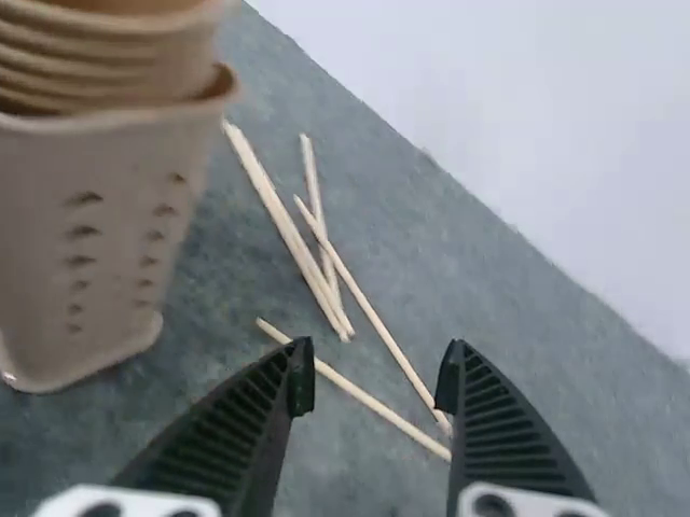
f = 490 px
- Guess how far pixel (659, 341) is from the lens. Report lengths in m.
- around 0.51 m
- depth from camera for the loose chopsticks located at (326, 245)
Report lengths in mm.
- around 355 mm
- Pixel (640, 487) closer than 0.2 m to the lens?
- no
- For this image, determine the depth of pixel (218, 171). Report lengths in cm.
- around 36 cm
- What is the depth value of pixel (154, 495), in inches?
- around 3 in
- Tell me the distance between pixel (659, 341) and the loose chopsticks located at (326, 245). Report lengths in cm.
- around 39 cm
